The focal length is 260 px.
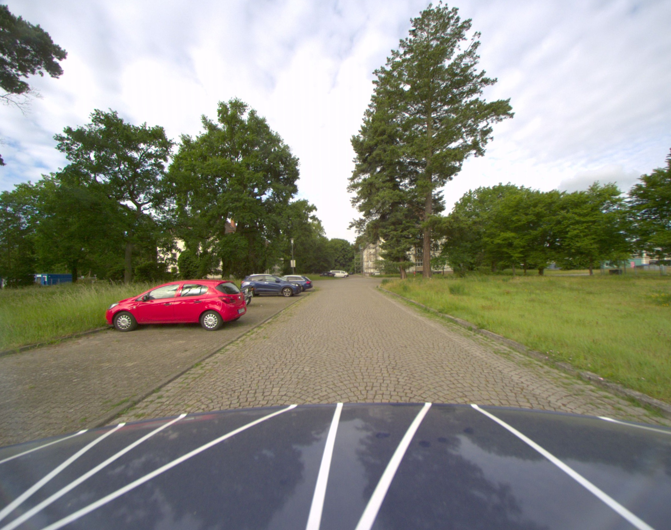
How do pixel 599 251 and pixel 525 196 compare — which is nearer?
pixel 599 251

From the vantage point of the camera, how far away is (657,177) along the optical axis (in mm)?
21850

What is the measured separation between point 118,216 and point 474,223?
31.5m

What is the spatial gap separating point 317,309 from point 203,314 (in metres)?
5.17

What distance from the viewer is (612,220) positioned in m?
24.8

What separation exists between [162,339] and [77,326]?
8.40 ft

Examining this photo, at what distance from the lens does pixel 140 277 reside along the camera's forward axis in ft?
112

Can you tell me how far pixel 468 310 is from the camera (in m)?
8.45

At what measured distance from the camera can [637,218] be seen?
22.1 m

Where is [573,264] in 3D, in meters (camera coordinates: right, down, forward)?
(59.36, 0.03, 64.09)

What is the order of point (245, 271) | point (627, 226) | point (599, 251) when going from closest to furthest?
point (627, 226), point (599, 251), point (245, 271)

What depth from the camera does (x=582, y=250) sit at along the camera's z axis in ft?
98.7

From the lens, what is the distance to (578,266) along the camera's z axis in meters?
61.7

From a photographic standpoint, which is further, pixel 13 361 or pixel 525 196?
pixel 525 196

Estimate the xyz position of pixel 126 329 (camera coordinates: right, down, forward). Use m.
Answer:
(-5.98, 1.84, 7.56)

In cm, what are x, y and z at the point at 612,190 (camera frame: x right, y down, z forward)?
(2817, -753, 2626)

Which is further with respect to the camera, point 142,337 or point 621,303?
point 621,303

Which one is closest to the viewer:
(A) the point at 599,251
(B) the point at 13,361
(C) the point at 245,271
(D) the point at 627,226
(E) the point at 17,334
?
(B) the point at 13,361

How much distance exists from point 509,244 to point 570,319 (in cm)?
3194

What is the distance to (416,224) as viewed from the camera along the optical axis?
34915mm

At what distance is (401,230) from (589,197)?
20832mm

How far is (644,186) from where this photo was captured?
2324 centimetres

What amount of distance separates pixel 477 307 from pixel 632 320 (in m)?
4.17
